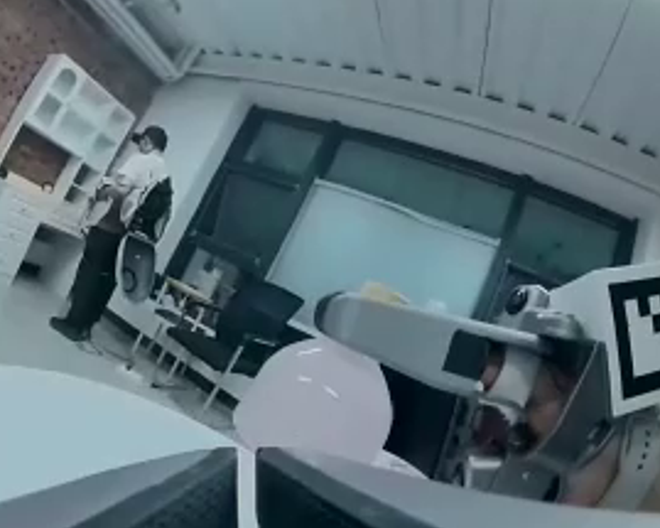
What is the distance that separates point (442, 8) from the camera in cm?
208.2

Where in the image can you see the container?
(317,399)

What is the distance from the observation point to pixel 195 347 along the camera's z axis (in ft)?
6.50

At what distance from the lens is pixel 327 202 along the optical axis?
324.5 cm

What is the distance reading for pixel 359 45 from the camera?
2697 mm

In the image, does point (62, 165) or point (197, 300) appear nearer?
point (197, 300)

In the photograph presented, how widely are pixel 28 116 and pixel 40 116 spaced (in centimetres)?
11.7

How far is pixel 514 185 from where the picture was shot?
2.97 m

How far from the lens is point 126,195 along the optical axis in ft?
7.38

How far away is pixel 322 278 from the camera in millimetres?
3090

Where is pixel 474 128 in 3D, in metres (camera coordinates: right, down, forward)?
(1.102, -0.996, 2.709)

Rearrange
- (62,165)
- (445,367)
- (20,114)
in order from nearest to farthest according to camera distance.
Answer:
(445,367) < (20,114) < (62,165)

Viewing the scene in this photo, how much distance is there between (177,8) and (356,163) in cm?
196.9

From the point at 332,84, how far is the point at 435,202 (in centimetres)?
131.0

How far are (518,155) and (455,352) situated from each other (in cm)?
306.0

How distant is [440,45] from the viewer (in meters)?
2.39

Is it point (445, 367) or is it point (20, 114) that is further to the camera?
point (20, 114)

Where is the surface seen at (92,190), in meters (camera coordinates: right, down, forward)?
(-2.268, -0.743, 3.066)
